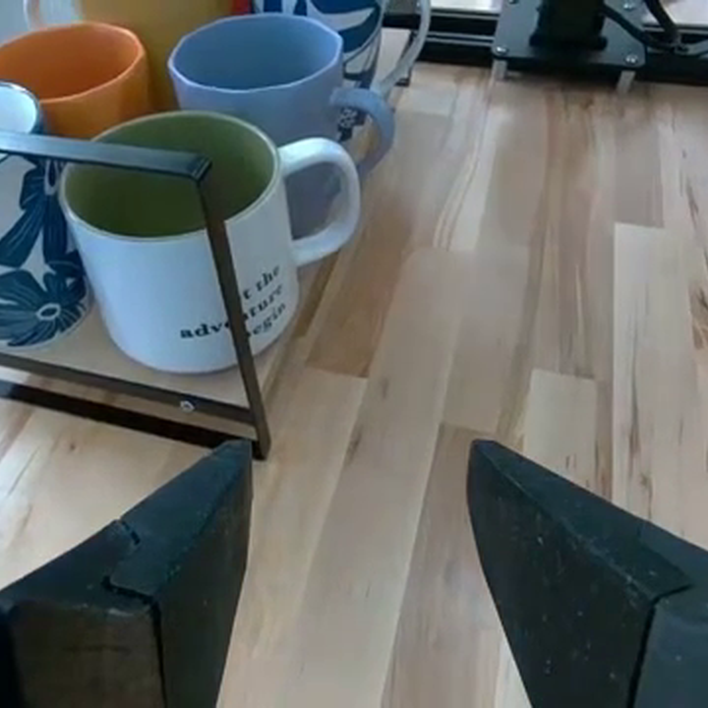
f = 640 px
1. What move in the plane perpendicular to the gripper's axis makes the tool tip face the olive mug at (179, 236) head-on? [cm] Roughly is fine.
For the TCP to aim directly at the olive mug at (179, 236), the required in-plane correction is 6 cm to the left and 2 cm up.
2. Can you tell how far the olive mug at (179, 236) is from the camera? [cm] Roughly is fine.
From where the picture was taken, the olive mug at (179, 236) is about 24 cm away.
